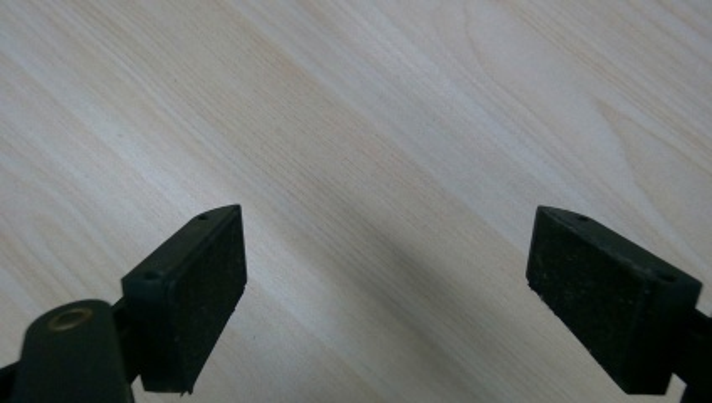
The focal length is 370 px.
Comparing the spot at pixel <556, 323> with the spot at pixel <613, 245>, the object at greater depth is the spot at pixel <556, 323>.
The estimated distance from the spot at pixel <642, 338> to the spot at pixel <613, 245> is 1.7 centimetres.
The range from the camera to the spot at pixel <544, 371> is 14.3 centimetres.
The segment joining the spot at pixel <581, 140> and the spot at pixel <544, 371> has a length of 9.4 centimetres.
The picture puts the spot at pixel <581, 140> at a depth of 14.8 centimetres.
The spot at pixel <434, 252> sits 14.8 centimetres from the camera.
